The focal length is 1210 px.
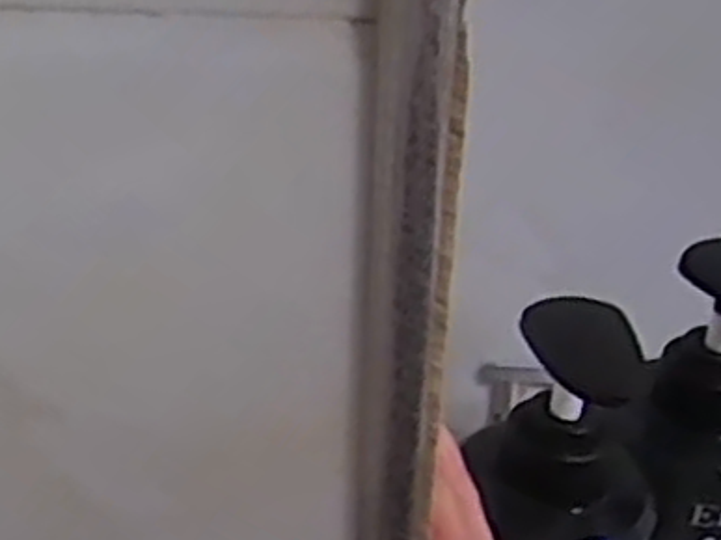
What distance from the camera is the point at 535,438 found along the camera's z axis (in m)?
0.394

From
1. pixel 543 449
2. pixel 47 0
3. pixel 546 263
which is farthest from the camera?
pixel 546 263

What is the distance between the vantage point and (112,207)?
0.249 metres

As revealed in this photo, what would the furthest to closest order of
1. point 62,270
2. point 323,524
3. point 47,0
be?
1. point 323,524
2. point 62,270
3. point 47,0

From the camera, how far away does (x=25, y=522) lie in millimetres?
302

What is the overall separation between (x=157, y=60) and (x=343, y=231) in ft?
0.167

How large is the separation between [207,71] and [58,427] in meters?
0.100

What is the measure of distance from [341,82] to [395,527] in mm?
114

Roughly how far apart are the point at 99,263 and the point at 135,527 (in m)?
0.079

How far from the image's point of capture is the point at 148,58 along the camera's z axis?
23.7cm

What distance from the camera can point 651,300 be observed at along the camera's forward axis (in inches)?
21.91

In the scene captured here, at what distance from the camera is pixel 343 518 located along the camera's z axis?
0.967 ft

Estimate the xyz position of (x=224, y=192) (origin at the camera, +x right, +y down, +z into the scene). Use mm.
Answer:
(-28, -16, 246)

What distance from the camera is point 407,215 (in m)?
0.250

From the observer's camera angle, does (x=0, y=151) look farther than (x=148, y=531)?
No

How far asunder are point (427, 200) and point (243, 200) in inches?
1.49

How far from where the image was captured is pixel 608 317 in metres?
0.391

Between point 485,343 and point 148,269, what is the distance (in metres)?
0.334

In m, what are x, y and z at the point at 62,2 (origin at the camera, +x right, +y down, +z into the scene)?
(-0.058, -0.052, 0.234)

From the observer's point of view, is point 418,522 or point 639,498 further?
point 639,498

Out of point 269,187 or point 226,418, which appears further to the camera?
point 226,418

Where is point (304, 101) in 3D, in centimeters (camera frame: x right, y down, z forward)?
(-1.1, -3.3, 24.0)

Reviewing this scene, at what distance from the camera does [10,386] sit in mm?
279
